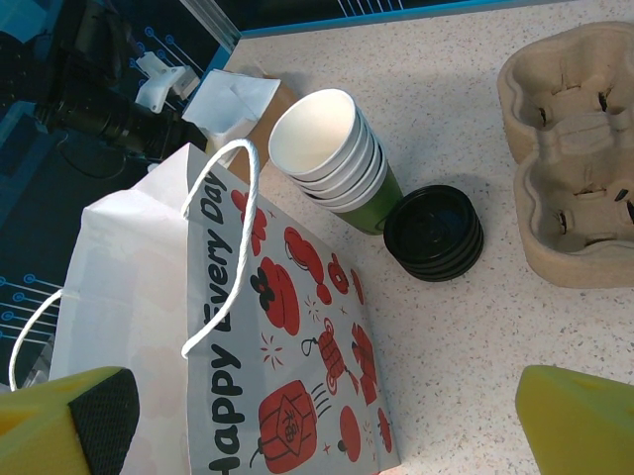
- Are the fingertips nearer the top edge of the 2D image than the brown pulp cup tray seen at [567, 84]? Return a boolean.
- False.
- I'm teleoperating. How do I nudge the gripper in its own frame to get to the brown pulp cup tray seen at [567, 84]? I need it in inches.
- Move 8.8 in right, 1.8 in up and 12.2 in forward.
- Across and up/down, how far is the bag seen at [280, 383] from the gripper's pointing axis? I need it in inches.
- To line the gripper up with the bag seen at [280, 383] in its own frame, it should move 1.0 in left and 4.1 in down.
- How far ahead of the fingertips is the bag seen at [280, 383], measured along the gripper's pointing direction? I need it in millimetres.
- Approx. 101 mm.
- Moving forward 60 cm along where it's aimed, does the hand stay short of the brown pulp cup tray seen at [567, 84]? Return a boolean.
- False
